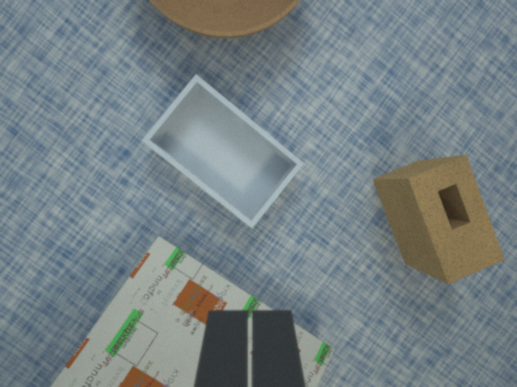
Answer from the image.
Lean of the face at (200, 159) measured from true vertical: 90°
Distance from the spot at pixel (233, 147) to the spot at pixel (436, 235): 0.144 m
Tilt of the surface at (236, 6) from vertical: 90°
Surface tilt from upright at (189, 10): 48°
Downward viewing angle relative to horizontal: 86°
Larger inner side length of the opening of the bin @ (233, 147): 0.084 m
